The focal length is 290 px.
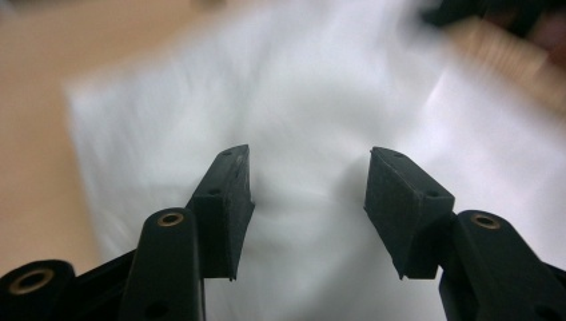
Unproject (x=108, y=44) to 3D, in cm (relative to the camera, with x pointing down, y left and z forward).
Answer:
(-14.0, 21.0, 34.6)

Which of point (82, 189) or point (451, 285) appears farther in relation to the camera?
point (82, 189)

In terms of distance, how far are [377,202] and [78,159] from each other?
24.2cm

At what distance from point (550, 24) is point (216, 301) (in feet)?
0.814

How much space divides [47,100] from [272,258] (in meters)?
0.269

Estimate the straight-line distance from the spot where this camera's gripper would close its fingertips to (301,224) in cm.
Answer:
10.6

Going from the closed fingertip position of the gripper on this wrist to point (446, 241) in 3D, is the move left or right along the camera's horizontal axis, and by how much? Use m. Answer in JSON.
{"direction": "right", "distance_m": 0.033}

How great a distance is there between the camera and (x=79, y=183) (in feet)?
0.743

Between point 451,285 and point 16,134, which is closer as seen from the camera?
point 451,285

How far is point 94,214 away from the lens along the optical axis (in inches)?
8.27

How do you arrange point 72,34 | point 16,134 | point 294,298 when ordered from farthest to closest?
point 72,34
point 16,134
point 294,298

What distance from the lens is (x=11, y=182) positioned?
0.223m

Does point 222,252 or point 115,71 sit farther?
point 115,71

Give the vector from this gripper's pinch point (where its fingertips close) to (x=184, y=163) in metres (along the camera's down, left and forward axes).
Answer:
(-0.005, 0.091, 0.127)

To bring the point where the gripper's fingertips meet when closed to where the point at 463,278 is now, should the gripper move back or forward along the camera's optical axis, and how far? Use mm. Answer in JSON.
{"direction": "back", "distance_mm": 47}

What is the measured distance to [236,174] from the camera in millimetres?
94

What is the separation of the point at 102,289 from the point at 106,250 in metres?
0.157

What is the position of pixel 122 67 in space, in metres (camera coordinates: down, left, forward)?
(-0.104, 0.180, 0.321)

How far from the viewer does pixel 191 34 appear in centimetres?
37.1

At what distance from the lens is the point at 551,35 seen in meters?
0.158

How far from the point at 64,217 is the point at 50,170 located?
50mm

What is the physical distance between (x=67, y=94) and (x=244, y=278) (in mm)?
259

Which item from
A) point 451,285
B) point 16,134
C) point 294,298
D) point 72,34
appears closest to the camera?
point 451,285

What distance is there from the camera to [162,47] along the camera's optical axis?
35.0cm

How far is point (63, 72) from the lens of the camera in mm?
308

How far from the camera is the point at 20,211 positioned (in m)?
0.209

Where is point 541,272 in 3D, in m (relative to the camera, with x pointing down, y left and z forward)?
(0.021, -0.049, 0.055)
